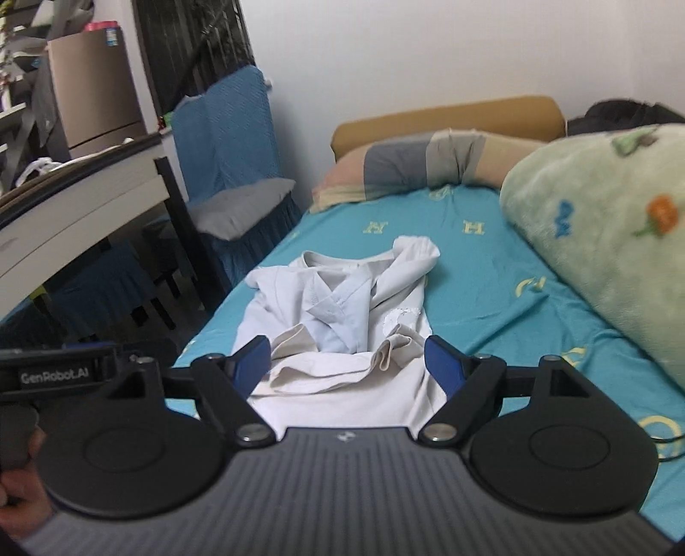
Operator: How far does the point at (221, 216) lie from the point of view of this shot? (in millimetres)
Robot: 937
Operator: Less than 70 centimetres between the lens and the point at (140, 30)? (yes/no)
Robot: no
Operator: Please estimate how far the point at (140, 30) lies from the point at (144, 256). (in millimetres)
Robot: 1512
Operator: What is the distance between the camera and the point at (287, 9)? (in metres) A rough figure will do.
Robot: 0.99
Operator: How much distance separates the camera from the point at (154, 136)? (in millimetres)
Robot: 710
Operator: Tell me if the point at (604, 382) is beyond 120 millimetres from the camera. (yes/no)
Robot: yes
